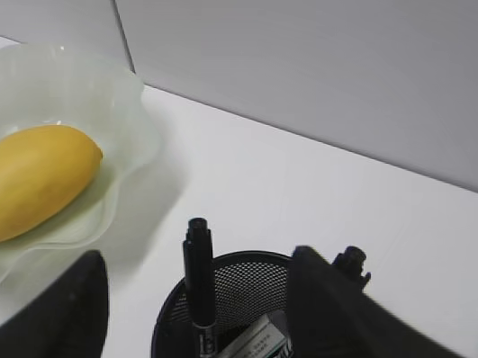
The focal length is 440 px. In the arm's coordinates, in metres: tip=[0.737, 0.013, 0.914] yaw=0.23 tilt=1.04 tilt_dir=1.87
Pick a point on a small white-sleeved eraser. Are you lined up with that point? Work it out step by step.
Small white-sleeved eraser: pixel (254, 352)
Spot straight below the gripper: (209, 323)
Error right in the image: about 0.014 m
Error up in the image: about 0.009 m (as if seen from straight overhead; perspective puts the point's pixel below the landing spot)
Image right, in the arm's axes = (cos(yaw), sin(yaw)) = (cos(0.23), sin(0.23)) = (0.974, 0.228)
Image up, in the arm's axes = (-sin(yaw), cos(yaw)) = (-0.228, 0.974)
Move = error right * image right + error up * image up = 0.014 * (0.974, 0.228) + 0.009 * (-0.228, 0.974) = (0.012, 0.012) m
New position = tip + move = (0.737, 0.013) + (0.012, 0.012) = (0.749, 0.025) m
Distance to move = sqrt(0.012^2 + 0.012^2) = 0.017 m
Lined up (within 0.02 m)? 0.017 < 0.02, so yes
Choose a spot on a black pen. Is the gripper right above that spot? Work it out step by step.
Black pen: pixel (201, 306)
Spot straight below the gripper: (209, 323)
Error right in the image: about -0.003 m
Error up in the image: about 0.005 m
Image right, in the arm's axes = (cos(yaw), sin(yaw)) = (cos(0.23), sin(0.23)) = (0.974, 0.228)
Image up, in the arm's axes = (-sin(yaw), cos(yaw)) = (-0.228, 0.974)
Move = error right * image right + error up * image up = -0.003 * (0.974, 0.228) + 0.005 * (-0.228, 0.974) = (-0.004, 0.004) m
New position = tip + move = (0.737, 0.013) + (-0.004, 0.004) = (0.733, 0.017) m
Distance to move = sqrt((-0.004)^2 + 0.004^2) = 0.006 m
Lined up (within 0.02 m)? 0.006 < 0.02, so yes
